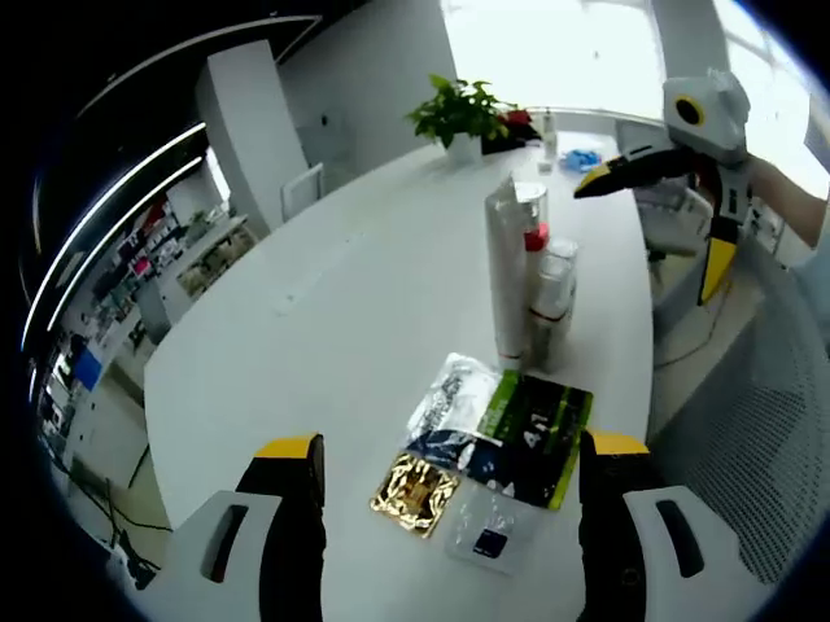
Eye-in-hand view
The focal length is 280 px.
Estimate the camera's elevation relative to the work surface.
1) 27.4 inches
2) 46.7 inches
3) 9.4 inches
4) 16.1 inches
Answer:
3
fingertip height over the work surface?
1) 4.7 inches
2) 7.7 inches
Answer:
1
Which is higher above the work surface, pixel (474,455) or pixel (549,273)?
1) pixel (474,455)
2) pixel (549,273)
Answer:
2
